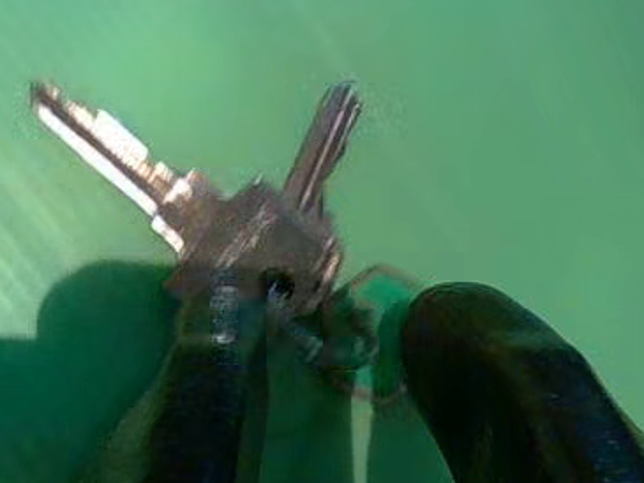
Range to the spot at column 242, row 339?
Around 84 mm

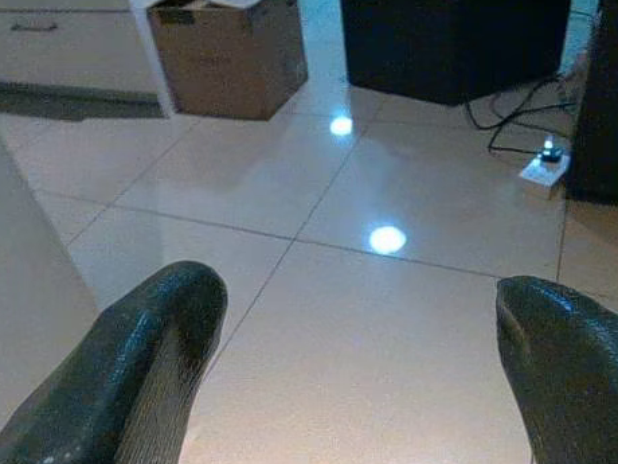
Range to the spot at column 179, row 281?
Around 91 mm

